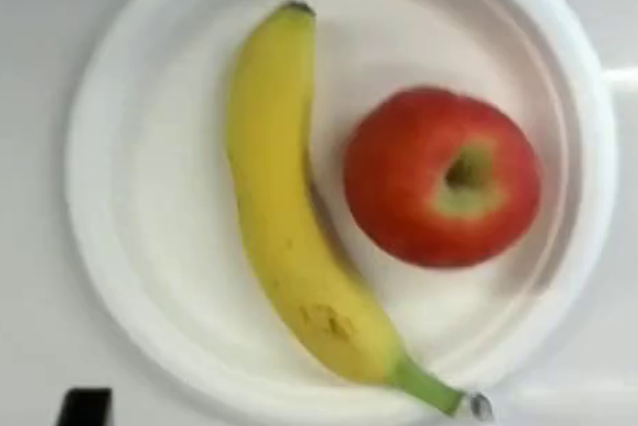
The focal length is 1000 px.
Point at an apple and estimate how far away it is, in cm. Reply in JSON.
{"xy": [438, 152], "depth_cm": 36.9}
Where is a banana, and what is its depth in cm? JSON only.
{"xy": [323, 299], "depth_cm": 42.6}
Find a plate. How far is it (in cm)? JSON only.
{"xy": [438, 8], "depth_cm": 40.1}
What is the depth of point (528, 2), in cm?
38.5
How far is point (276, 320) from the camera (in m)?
0.46
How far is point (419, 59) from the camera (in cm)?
40.9
